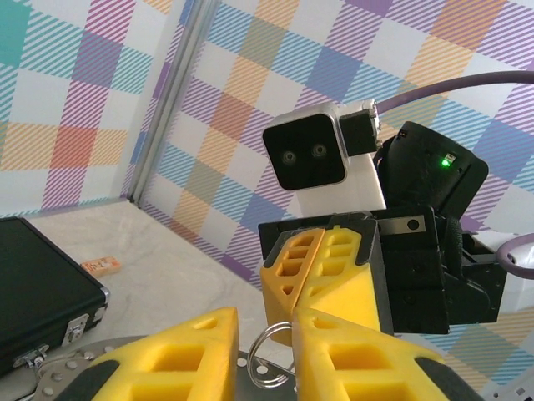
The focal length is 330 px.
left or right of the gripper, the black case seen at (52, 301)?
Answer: left
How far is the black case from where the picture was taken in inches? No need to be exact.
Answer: 15 inches
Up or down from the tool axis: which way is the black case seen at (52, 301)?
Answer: down
